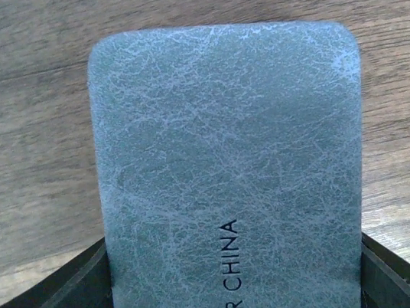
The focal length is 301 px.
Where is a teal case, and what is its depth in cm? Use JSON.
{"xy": [226, 169], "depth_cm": 7.0}
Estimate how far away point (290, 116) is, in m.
0.07
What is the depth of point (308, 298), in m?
0.07
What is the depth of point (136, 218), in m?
0.07
